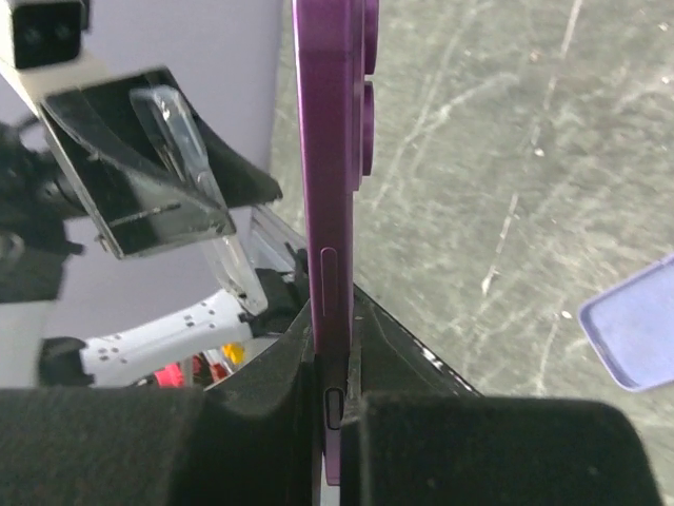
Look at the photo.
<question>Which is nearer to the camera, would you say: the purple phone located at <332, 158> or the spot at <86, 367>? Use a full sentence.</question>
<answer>Of the spot at <86, 367> and the purple phone located at <332, 158>, the one nearer the lens is the purple phone located at <332, 158>.</answer>
